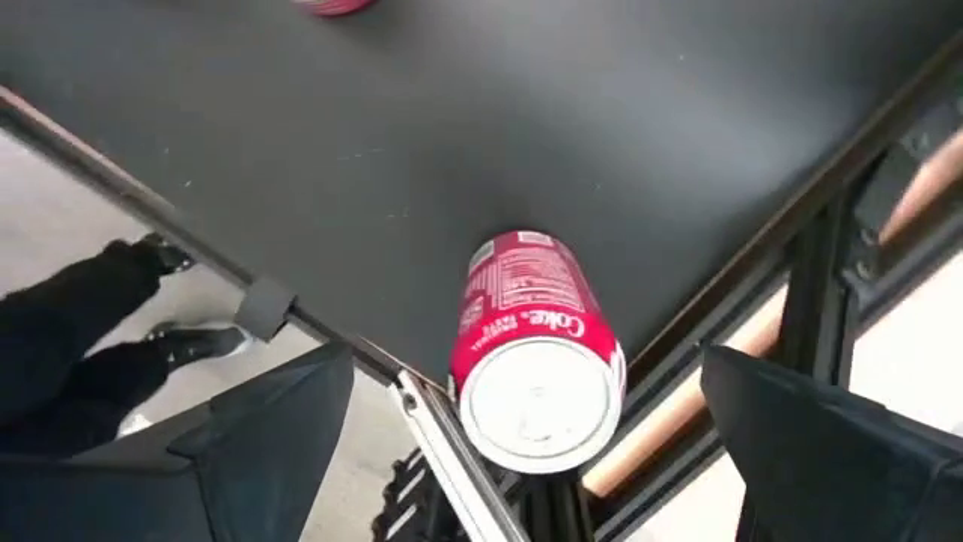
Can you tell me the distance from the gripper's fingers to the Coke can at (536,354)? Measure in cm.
5.6

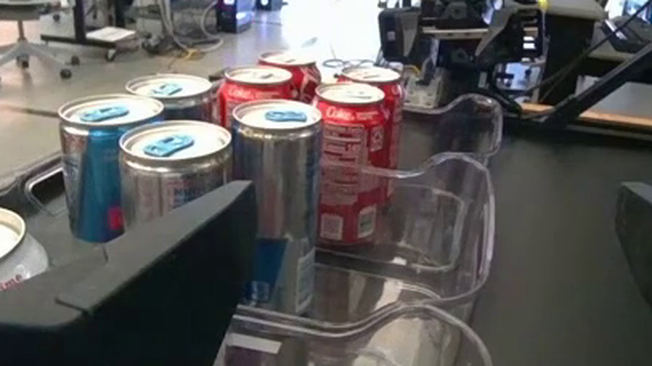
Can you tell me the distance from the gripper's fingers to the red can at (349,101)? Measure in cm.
29.3

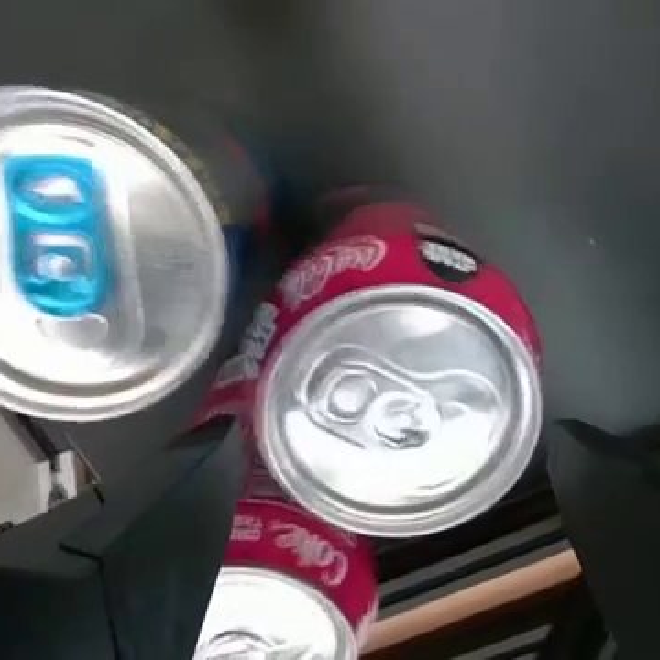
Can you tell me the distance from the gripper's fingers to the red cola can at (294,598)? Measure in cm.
5.2

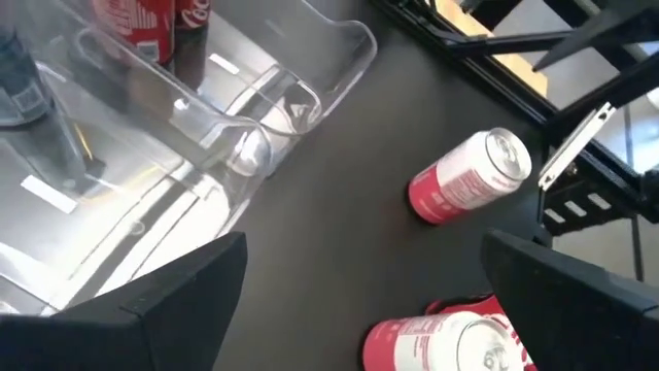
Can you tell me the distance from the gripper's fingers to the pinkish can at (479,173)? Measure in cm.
23.5

